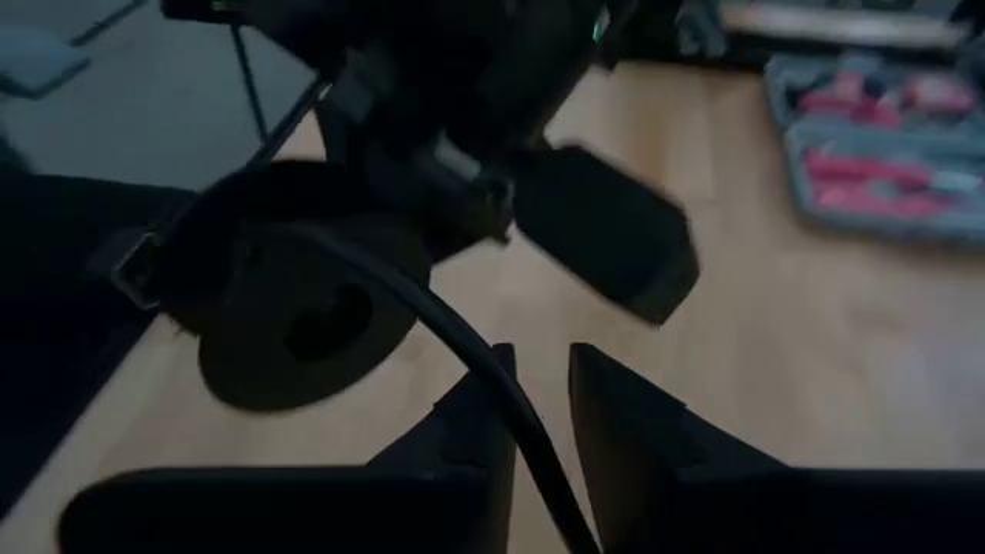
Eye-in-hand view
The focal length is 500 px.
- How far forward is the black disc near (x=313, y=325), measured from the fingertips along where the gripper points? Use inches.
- 1.0 inches
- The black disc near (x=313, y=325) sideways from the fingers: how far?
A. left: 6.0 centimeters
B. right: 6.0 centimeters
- A
